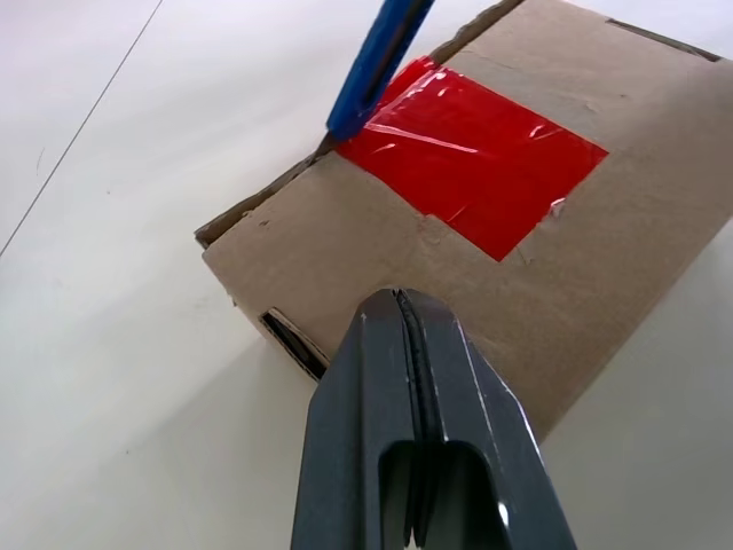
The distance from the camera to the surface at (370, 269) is 10.9 centimetres.
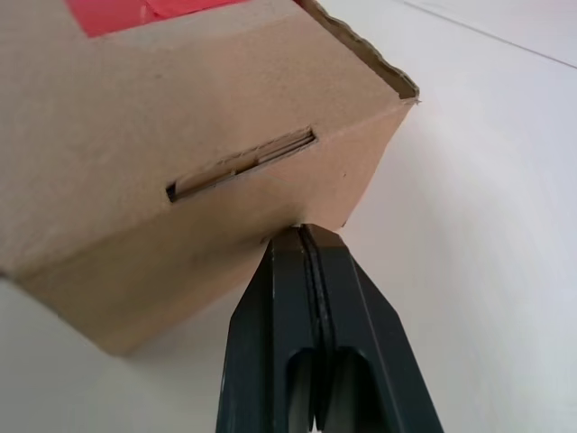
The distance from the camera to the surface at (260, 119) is 7.0 centimetres.
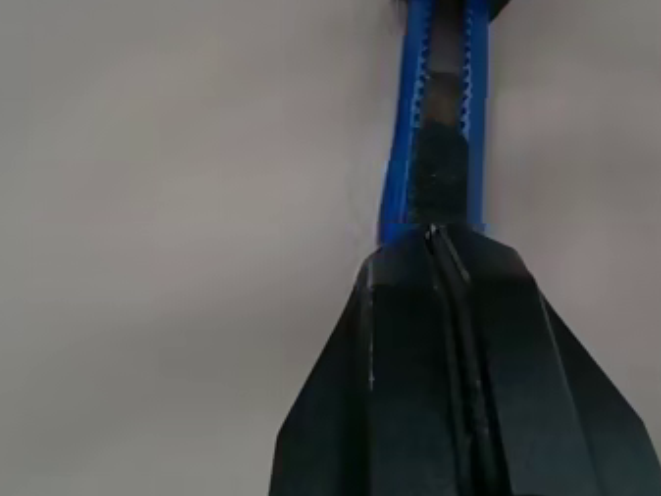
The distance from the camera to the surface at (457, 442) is 6.1 centimetres.
